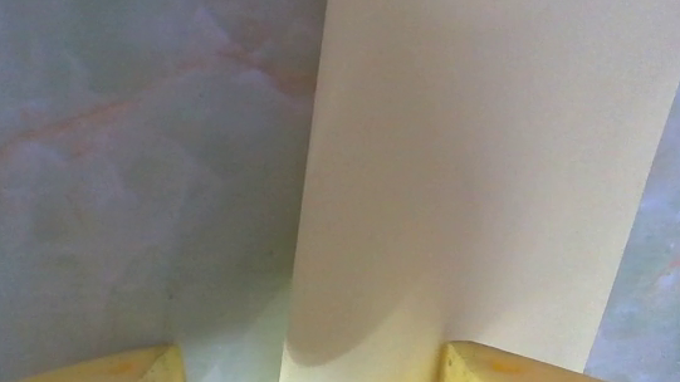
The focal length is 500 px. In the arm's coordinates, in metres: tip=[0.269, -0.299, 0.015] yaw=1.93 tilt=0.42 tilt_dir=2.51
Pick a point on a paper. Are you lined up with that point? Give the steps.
Paper: at (509, 30)
Spot straight below the gripper: (304, 331)
Gap right in the image ≈ 0.039 m
Gap up in the image ≈ 0.057 m
Image right, in the arm's axes = (cos(yaw), sin(yaw)) = (cos(1.93), sin(1.93)) = (-0.352, 0.936)
Image up, in the arm's axes = (-sin(yaw), cos(yaw)) = (-0.936, -0.352)
Move = gap right · image right + gap up · image up = 0.039 · (-0.352, 0.936) + 0.057 · (-0.936, -0.352) = (-0.067, 0.016) m
Target = tip + move = (0.269, -0.299) + (-0.067, 0.016) = (0.202, -0.283) m
Length of the move = √((-0.067)² + 0.016²) = 0.069 m
Lined up (within 0.02 m)? 0.069 ≥ 0.02, so no
